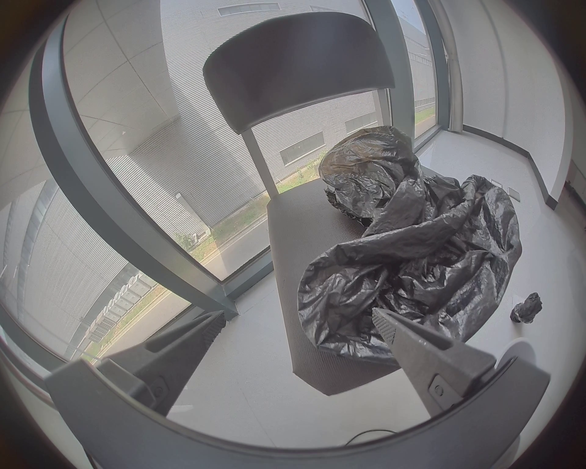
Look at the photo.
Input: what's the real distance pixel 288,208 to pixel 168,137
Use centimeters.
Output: 44.4 centimeters
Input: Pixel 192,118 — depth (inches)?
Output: 14.3 inches
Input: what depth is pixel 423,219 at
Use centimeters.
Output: 13.6 centimeters
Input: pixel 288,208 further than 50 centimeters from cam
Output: no
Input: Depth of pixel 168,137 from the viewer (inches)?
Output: 13.8 inches
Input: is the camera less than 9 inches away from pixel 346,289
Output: yes
